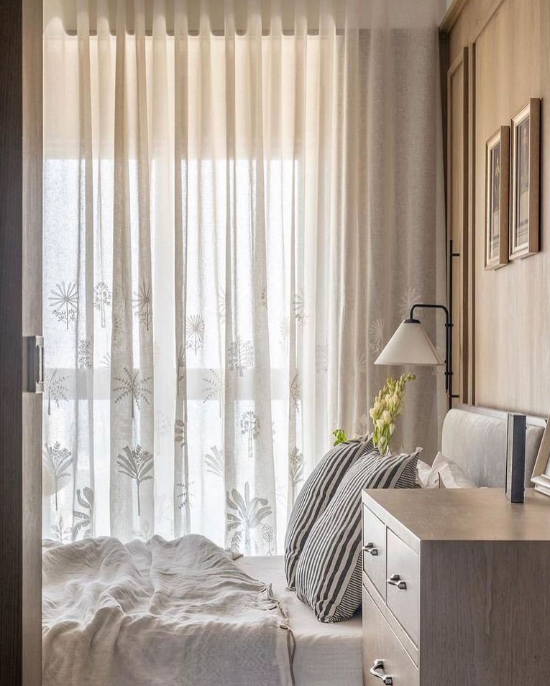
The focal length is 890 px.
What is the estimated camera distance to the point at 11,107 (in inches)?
53.3

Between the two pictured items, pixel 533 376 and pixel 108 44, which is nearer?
pixel 533 376

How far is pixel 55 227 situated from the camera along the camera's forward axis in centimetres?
406

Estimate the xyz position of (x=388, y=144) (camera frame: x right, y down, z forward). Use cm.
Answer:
(51, -90, 411)

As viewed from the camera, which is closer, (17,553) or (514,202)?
(17,553)

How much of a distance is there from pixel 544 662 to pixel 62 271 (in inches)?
122

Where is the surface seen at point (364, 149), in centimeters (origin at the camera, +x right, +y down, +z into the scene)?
(41, -88, 412)

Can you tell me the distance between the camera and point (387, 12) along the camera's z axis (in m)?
4.12

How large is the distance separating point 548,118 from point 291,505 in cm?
208

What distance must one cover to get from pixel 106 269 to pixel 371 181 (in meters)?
1.27

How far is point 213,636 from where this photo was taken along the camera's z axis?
7.07 feet

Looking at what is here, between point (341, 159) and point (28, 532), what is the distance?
9.89ft

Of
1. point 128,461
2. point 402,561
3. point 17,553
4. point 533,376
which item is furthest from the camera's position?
point 128,461

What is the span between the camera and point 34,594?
1.43 meters

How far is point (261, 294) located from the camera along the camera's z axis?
405 centimetres

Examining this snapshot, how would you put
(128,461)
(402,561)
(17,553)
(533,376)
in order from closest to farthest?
1. (17,553)
2. (402,561)
3. (533,376)
4. (128,461)

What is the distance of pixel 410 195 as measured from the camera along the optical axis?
408 centimetres

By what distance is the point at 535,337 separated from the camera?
2777mm

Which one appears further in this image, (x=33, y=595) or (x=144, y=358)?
(x=144, y=358)

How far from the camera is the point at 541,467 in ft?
6.71

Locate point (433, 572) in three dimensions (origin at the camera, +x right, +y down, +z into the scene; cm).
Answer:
(26, 37, 143)

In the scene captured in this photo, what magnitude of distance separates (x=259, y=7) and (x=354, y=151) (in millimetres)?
789

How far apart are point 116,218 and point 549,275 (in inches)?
82.8
